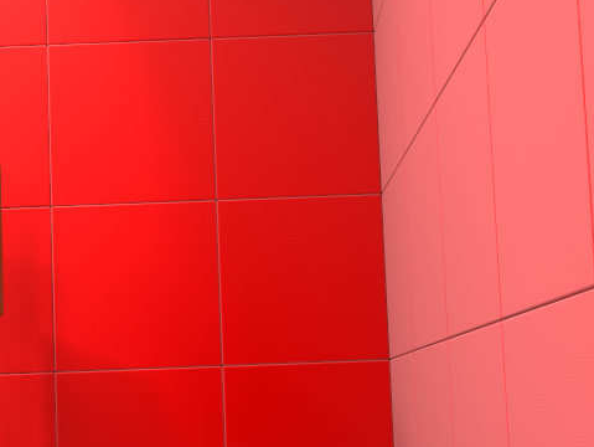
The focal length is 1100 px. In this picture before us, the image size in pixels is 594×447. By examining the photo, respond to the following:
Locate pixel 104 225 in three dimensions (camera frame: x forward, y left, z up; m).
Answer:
(3.30, 0.58, -0.01)

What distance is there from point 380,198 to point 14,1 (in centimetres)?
127

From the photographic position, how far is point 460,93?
2.09 metres

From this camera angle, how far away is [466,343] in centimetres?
208

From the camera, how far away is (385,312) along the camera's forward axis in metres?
3.29

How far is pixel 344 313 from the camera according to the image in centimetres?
328

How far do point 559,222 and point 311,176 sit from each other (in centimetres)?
193

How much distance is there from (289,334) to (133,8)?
1.11 m

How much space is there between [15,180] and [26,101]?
247 millimetres

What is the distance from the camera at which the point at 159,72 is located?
339cm

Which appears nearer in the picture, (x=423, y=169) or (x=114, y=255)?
(x=423, y=169)

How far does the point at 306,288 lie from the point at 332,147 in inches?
17.2

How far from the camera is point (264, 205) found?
333 cm

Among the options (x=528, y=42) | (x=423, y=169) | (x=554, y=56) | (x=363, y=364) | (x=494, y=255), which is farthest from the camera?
(x=363, y=364)

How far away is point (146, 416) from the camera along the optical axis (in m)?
3.21

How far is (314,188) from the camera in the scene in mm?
3344

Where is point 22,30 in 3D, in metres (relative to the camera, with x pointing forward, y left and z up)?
(3.39, 0.84, 0.59)

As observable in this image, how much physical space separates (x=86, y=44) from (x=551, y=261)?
7.31ft

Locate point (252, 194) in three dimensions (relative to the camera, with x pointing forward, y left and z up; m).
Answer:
(3.33, 0.14, 0.09)

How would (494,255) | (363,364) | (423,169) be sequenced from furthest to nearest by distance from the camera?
(363,364) > (423,169) > (494,255)

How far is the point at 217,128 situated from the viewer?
132 inches

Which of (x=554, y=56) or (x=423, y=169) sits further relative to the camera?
(x=423, y=169)

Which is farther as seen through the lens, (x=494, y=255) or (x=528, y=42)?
(x=494, y=255)
